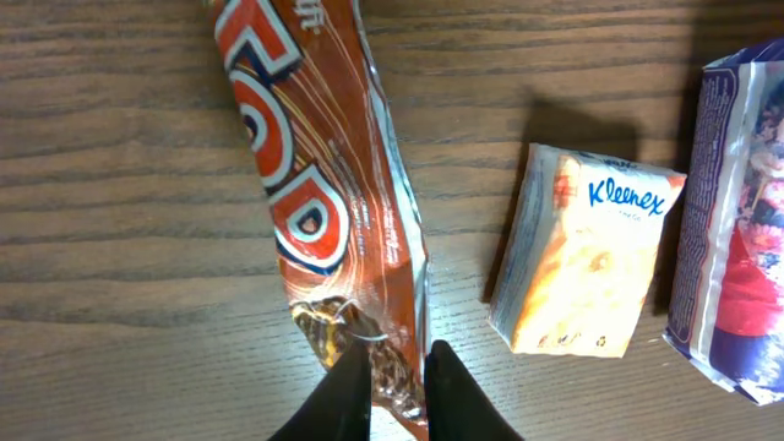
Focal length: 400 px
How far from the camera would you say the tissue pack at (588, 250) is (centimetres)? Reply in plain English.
The tissue pack at (588, 250) sits 12.8 centimetres from the camera.
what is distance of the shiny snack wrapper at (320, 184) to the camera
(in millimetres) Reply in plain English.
Measured from the camera, the shiny snack wrapper at (320, 184) is 113 millimetres away.
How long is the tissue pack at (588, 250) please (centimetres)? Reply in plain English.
The overall length of the tissue pack at (588, 250) works out to 7.3 centimetres.
